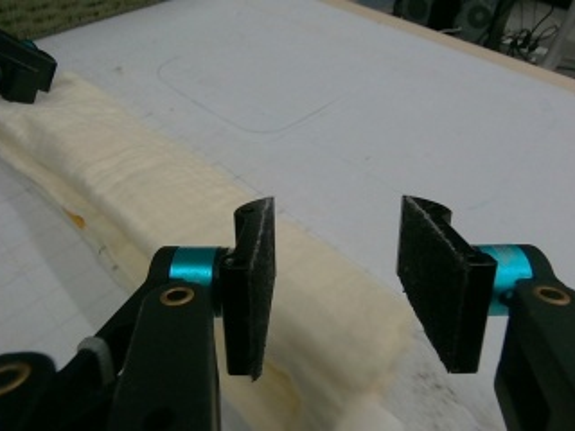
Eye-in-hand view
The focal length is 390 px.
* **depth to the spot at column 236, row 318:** 0.074 metres
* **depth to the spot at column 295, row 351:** 0.148 metres
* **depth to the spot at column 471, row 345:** 0.072 metres
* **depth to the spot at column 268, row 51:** 0.357 metres
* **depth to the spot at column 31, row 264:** 0.196 metres
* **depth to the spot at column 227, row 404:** 0.146 metres
